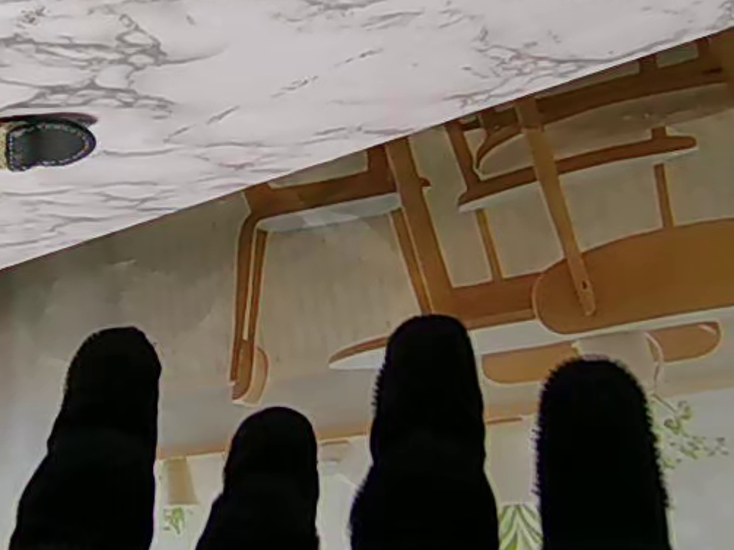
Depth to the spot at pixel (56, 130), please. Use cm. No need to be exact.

Maybe 30 centimetres.

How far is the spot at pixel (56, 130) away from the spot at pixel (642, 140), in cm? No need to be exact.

The distance is about 41 centimetres.

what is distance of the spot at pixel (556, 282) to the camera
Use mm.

The depth is 585 millimetres.

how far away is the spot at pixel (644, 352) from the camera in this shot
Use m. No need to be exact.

0.56 metres, roughly.

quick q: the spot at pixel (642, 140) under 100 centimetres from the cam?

yes

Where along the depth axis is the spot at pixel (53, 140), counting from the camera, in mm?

I'd say 305 millimetres.

